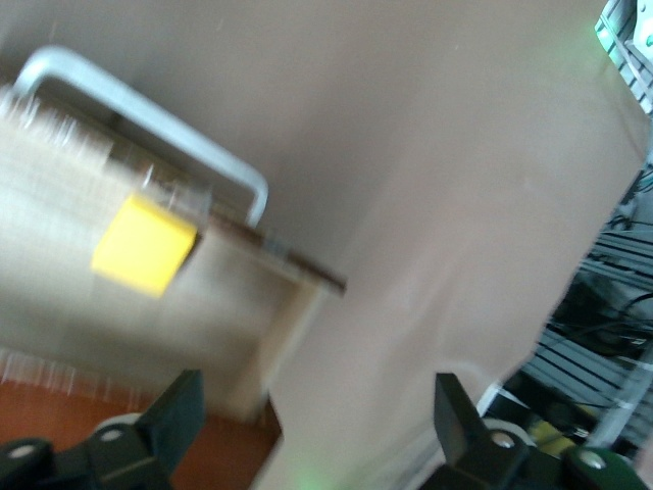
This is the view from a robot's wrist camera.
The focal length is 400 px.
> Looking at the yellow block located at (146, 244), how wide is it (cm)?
5.6cm.
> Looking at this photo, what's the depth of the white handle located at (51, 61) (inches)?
13.1in.
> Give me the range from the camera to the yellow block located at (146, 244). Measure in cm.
29.2cm.
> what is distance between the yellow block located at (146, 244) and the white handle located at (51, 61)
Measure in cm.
19.0cm.
